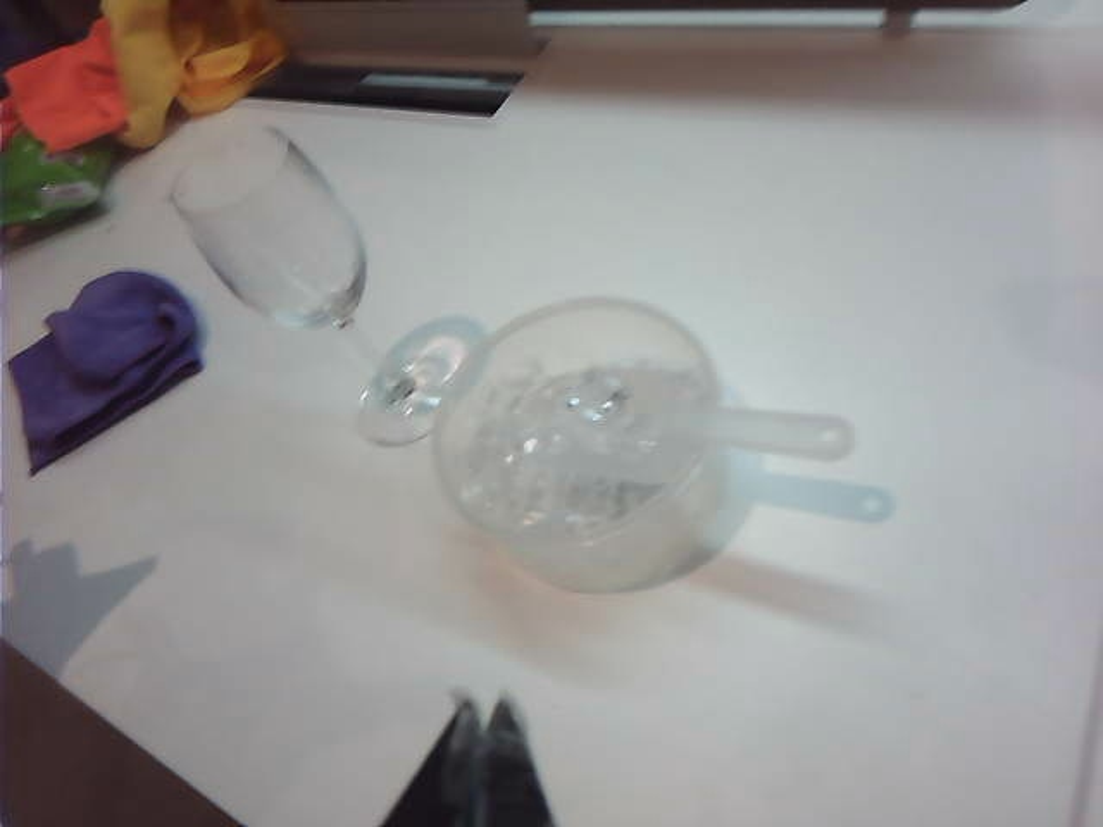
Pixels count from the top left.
Gust hitting the purple cloth at [104, 352] on its outward-facing side: would it move left or right in the photo?
a) right
b) left
a

Bucketing x into two bins where bin 0 is the left half, which does the purple cloth at [104, 352] fall in, column 0 or column 1?
a) column 1
b) column 0
b

